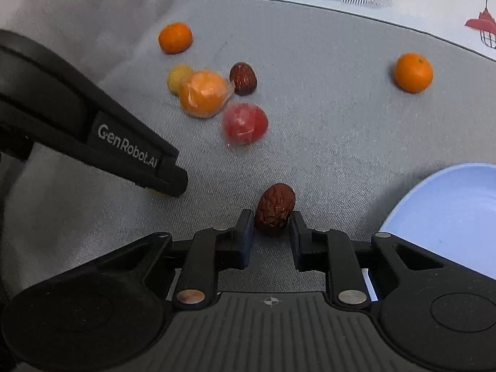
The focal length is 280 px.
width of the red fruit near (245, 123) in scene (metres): 0.033
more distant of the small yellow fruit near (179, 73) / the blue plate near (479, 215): small yellow fruit
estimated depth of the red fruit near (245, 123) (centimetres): 19.2
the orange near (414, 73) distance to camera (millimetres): 219
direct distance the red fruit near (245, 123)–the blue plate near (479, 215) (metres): 0.186
